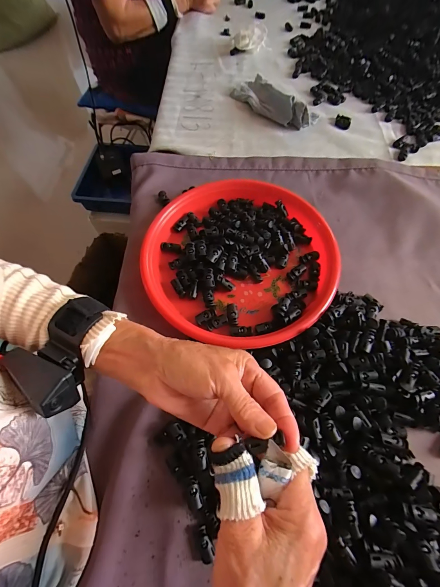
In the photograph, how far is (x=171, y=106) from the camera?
561mm

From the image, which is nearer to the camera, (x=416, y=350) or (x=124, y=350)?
(x=124, y=350)

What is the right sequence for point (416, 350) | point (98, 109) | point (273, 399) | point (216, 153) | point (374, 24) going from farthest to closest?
point (98, 109) > point (374, 24) > point (216, 153) > point (416, 350) > point (273, 399)

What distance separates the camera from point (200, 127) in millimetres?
540

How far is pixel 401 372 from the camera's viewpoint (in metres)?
0.300

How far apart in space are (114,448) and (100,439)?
2.1cm

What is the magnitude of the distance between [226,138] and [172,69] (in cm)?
27.4

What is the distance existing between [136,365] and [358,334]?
24.1 centimetres

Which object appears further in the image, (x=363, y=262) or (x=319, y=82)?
(x=319, y=82)

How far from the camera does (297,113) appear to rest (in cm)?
51.2

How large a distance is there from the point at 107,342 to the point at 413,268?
0.400 metres

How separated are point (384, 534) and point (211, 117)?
0.648 metres

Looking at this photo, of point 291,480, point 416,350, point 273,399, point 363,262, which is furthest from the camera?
point 363,262

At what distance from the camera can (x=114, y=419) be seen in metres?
0.313

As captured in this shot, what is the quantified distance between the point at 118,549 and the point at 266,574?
184 millimetres

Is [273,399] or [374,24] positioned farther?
[374,24]

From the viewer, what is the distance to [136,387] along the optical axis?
23.2cm

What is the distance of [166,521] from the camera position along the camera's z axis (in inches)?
10.66

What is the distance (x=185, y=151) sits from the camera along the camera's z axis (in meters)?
0.512

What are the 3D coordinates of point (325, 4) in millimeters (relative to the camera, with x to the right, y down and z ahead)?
(281, -767, 752)

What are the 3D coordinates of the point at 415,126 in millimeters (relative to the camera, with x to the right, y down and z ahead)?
(357, -305, 517)

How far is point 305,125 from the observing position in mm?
520

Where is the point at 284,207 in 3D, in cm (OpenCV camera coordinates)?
(9.6, -12.8, 42.2)
